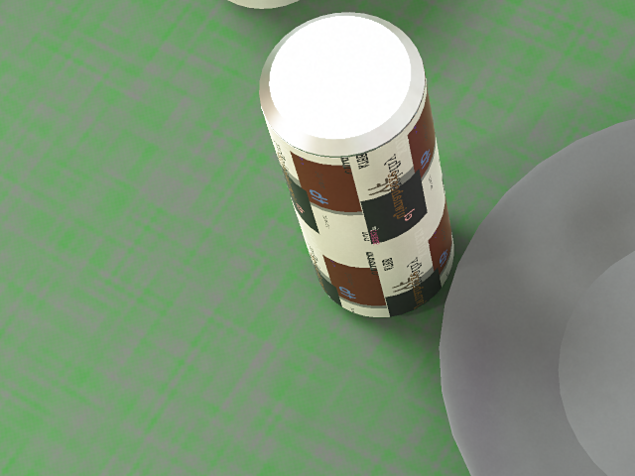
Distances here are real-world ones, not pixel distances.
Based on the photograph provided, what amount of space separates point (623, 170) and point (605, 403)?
3.48 inches

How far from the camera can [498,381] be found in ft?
2.17

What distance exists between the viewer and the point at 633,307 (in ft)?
2.22

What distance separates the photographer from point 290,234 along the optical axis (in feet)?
2.35

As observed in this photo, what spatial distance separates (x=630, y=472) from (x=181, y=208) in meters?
0.20

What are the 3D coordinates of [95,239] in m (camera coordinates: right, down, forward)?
(-0.087, 0.001, 0.726)

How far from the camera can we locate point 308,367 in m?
0.69

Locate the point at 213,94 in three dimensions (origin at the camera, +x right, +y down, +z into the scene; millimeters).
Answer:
(-42, -58, 748)

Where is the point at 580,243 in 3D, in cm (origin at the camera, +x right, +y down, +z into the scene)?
(9.7, 0.2, 68.6)

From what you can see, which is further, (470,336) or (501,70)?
(501,70)

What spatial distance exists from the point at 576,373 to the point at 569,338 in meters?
0.01

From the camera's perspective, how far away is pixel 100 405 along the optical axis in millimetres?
695

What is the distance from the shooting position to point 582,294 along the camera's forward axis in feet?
2.24

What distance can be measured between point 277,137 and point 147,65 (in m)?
0.18

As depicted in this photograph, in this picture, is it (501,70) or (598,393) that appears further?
(501,70)

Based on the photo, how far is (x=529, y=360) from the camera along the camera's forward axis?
0.67 metres

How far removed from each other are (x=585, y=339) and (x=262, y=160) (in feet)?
0.49

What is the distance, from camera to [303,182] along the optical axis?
0.60 m

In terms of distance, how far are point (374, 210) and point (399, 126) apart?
43 millimetres

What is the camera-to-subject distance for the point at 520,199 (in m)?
0.68
